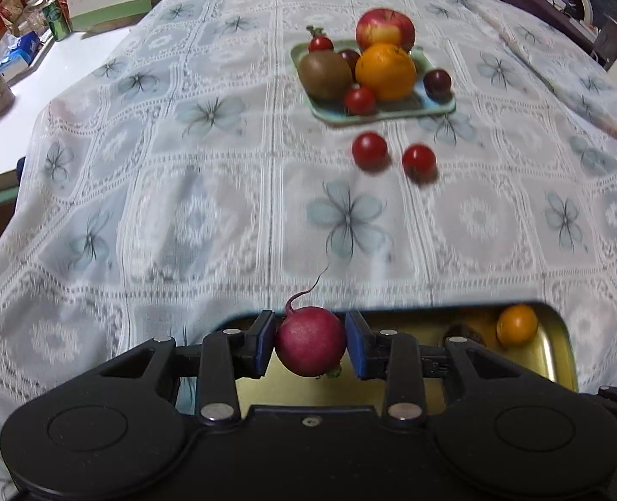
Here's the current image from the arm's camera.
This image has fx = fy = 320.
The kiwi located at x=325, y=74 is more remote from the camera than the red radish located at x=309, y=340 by 173 millimeters.
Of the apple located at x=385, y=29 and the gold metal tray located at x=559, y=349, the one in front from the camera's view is the gold metal tray.
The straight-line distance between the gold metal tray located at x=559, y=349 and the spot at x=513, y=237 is 124 millimeters.
